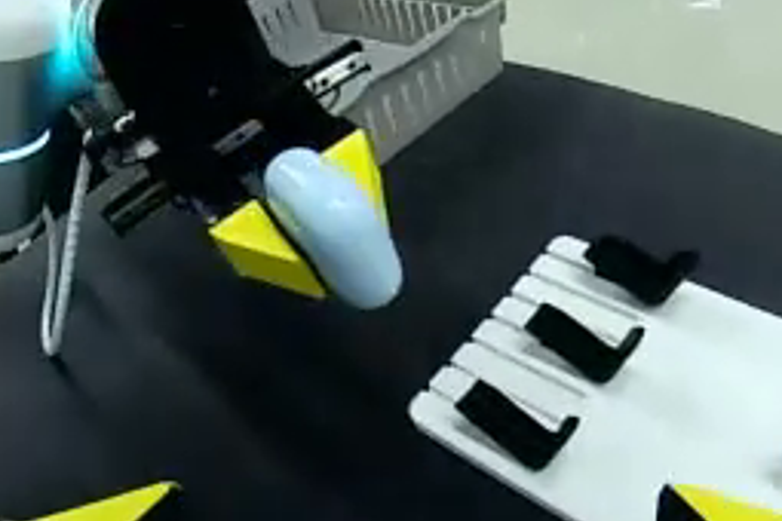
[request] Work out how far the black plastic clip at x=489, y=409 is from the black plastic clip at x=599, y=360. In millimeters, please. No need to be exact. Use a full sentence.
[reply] Measured point to point, the black plastic clip at x=489, y=409 and the black plastic clip at x=599, y=360 are 63 millimeters apart.
